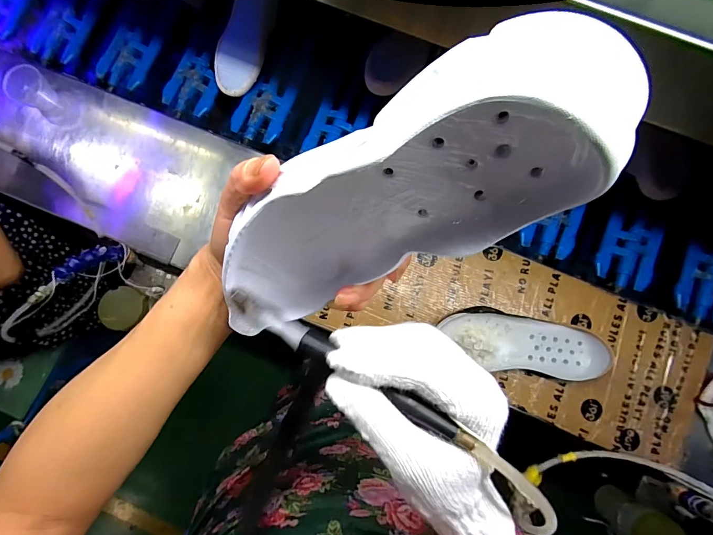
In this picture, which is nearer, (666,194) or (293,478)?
(293,478)

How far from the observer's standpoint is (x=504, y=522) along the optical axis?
0.230 metres

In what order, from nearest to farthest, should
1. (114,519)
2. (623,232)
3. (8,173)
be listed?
(623,232), (8,173), (114,519)

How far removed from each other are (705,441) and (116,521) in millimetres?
1579

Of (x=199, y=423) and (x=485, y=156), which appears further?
(x=199, y=423)

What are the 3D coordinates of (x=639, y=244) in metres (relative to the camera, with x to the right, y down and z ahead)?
(0.473, -0.038, 0.643)

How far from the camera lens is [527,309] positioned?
23.98 inches

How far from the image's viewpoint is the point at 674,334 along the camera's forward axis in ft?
1.924

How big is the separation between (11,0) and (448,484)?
3.580 feet

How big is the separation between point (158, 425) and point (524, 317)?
0.517 m

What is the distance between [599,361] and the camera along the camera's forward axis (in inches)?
22.15

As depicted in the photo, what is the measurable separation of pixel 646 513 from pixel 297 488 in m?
0.594

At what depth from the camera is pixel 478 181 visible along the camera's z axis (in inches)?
6.69

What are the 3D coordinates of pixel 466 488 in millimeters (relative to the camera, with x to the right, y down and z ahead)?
(61, 123, 206)

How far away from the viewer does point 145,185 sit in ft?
2.083

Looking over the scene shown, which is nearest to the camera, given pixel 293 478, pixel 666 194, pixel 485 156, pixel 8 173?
pixel 485 156

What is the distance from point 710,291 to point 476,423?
0.657m

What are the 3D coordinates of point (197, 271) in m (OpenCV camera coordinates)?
(-0.113, 0.003, 0.263)

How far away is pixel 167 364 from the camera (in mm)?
258

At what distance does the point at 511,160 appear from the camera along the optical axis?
157 mm

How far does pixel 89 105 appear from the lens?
0.661 metres

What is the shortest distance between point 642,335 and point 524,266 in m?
0.203
